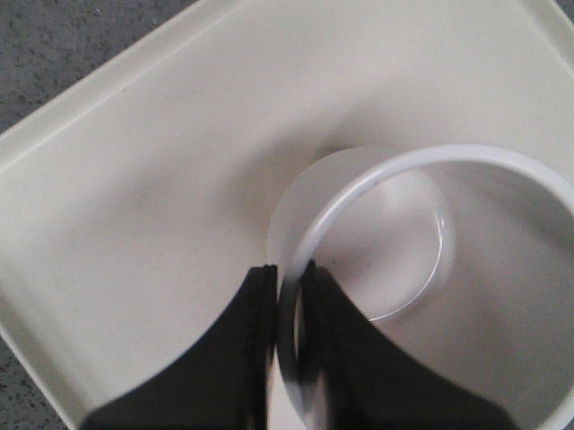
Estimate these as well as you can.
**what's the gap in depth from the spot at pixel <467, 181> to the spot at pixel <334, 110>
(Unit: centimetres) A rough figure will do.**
7

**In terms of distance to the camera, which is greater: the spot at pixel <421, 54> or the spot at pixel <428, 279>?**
spot at pixel <421, 54>

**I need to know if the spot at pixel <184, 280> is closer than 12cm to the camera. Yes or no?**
No.

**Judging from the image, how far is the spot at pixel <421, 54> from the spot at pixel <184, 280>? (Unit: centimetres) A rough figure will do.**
17

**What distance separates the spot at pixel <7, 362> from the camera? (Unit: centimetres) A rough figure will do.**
21

